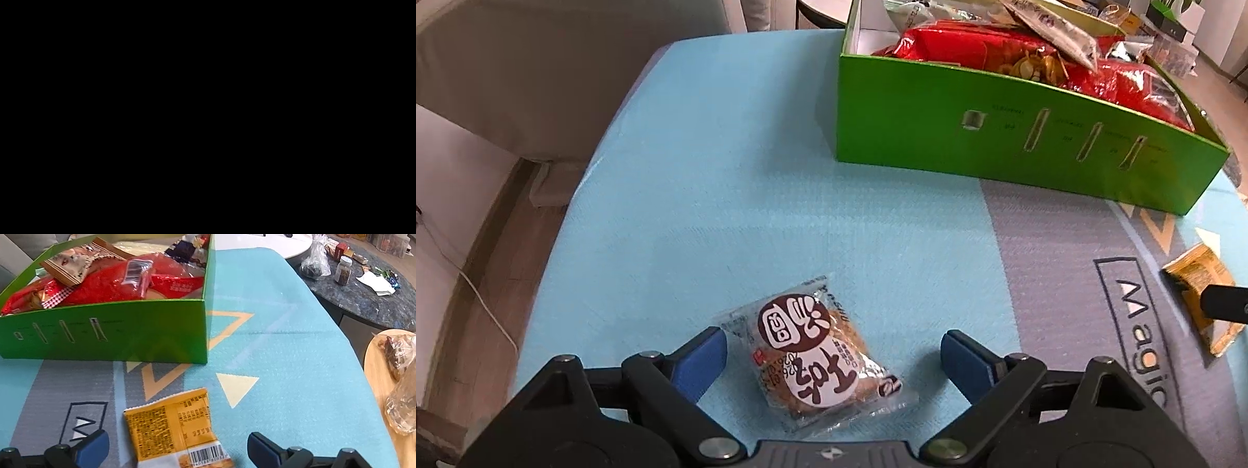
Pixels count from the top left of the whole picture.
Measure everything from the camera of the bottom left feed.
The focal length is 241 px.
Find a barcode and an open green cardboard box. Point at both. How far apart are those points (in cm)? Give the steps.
Barcode: at (208, 454), depth ≈ 15.6 cm
Open green cardboard box: at (99, 335), depth ≈ 20.8 cm
Difference across the image ≈ 12.9 cm
Depth difference = 20.8 − 15.6 = 5.2 cm
Distance = √(difference across the image² + depth difference²) = √(12.9² + 5.2²) = 13.9 cm
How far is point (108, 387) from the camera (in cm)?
21.6
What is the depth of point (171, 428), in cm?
16.8
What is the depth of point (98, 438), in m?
0.112
